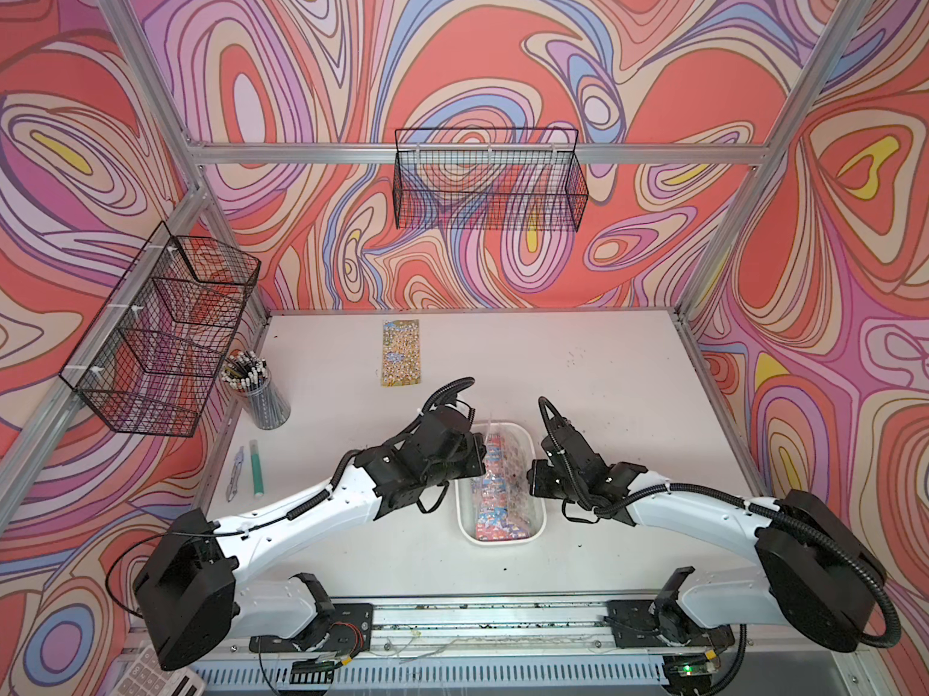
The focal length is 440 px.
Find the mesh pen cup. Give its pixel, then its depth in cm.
(269, 414), 96.0 cm
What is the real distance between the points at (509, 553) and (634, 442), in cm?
37.8
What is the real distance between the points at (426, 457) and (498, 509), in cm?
32.2
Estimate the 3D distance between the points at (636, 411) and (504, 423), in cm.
33.2
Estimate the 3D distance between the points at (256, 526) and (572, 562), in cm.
60.3
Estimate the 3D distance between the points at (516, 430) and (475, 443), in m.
0.260
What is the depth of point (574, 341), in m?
1.168
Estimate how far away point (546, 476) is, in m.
0.784
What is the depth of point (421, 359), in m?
1.126
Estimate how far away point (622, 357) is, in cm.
112.9
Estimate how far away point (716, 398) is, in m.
1.101
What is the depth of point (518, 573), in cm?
80.6
